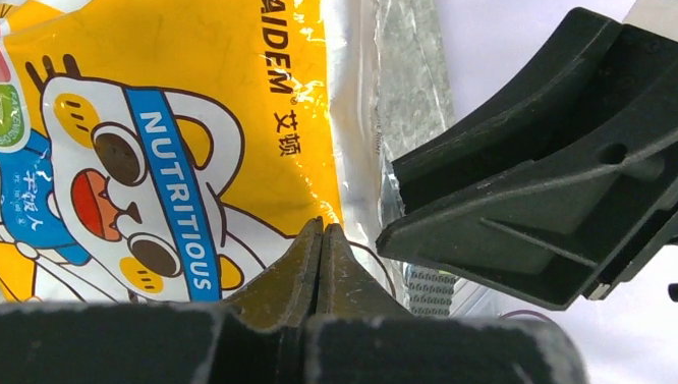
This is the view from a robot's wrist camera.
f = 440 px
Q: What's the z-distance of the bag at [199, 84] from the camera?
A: Roughly 5.9 inches
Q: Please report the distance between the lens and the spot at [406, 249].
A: Roughly 6.1 inches
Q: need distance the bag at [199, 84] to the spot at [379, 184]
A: Roughly 2.8 inches
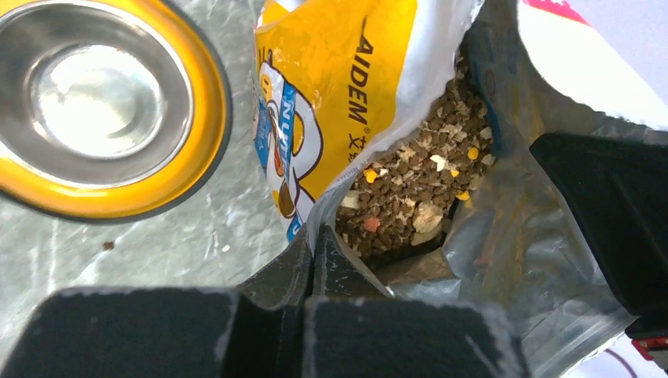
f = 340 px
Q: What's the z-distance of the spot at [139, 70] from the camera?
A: Roughly 11.6 inches
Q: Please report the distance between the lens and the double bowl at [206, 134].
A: Roughly 12.4 inches
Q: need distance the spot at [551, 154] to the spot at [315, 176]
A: Roughly 4.3 inches
